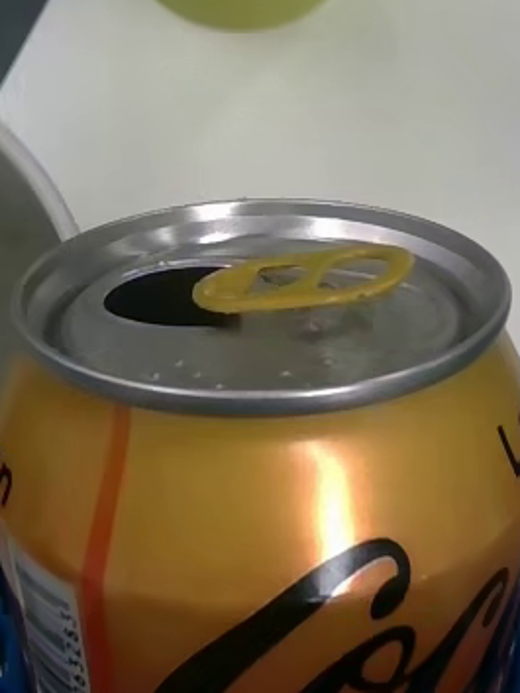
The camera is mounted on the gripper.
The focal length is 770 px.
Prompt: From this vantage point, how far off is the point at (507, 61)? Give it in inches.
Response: 18.7 in

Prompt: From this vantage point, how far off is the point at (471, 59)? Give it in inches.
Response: 18.7 in

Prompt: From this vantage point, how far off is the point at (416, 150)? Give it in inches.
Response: 18.6 in

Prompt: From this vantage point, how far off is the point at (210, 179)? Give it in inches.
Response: 18.5 in

